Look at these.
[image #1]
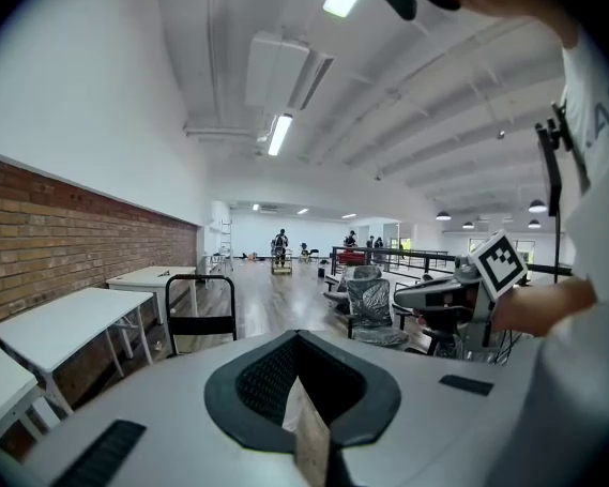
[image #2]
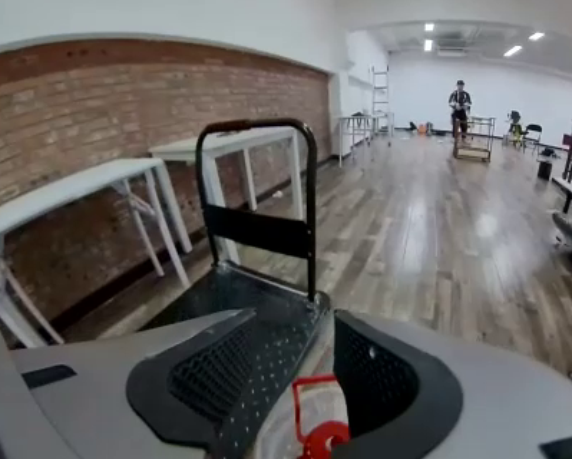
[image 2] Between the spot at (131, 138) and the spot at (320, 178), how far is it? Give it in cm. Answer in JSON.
{"estimate_cm": 212}
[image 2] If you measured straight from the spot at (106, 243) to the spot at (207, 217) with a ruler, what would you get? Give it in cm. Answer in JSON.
{"estimate_cm": 74}
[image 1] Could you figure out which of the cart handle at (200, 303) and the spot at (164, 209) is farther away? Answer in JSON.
{"estimate": "cart handle at (200, 303)"}
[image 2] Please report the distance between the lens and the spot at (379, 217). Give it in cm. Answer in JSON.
{"estimate_cm": 168}
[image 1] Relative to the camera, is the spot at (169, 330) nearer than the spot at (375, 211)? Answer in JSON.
{"estimate": true}
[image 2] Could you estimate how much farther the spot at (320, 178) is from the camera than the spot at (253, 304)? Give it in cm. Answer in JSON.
{"estimate_cm": 182}
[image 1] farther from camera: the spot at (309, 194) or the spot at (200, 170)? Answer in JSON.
{"estimate": "spot at (309, 194)"}
